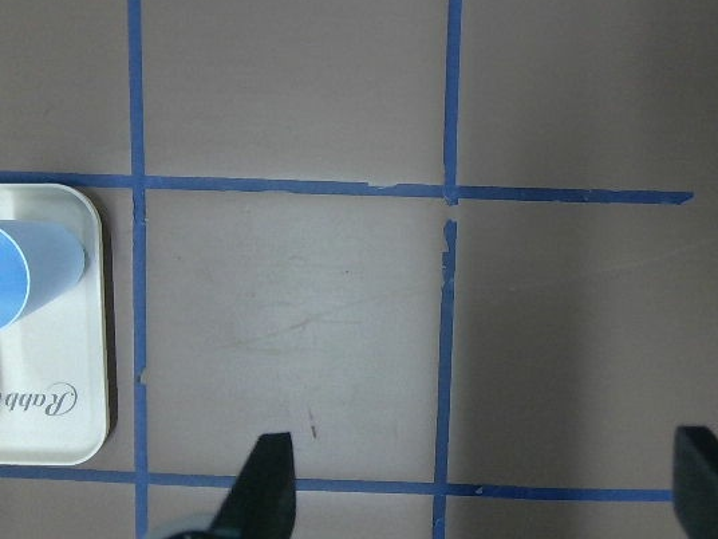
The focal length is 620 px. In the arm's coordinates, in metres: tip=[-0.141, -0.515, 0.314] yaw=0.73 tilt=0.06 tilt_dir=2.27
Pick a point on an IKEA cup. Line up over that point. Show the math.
IKEA cup: at (40, 254)
Spot straight below the gripper: (451, 271)
Gap right in the picture: about -0.278 m
Gap up in the picture: about 0.026 m
Picture right, in the arm's axes = (cos(yaw), sin(yaw)) = (cos(0.73), sin(0.73)) = (0.745, 0.667)
Picture up, in the arm's axes = (-sin(yaw), cos(yaw)) = (-0.667, 0.745)
Move = gap right * picture right + gap up * picture up = -0.278 * (0.745, 0.667) + 0.026 * (-0.667, 0.745) = (-0.224, -0.166) m
Goal = tip + move = (-0.141, -0.515) + (-0.224, -0.166) = (-0.365, -0.681) m
Length of the move = sqrt((-0.224)^2 + (-0.166)^2) = 0.279 m
Lined up to begin with (within 0.02 m)? 0.279 >= 0.02, so no
